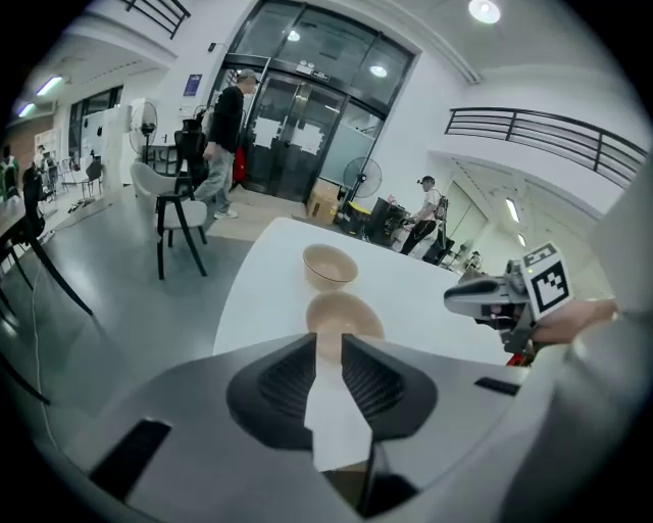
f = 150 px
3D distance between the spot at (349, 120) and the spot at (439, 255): 4.37 metres
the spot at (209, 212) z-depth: 1.71 metres
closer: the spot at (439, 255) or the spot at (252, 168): the spot at (252, 168)
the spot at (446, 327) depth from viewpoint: 0.36 metres
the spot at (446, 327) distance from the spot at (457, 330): 0.06 metres
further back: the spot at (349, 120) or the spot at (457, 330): the spot at (349, 120)
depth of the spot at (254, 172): 2.77 metres
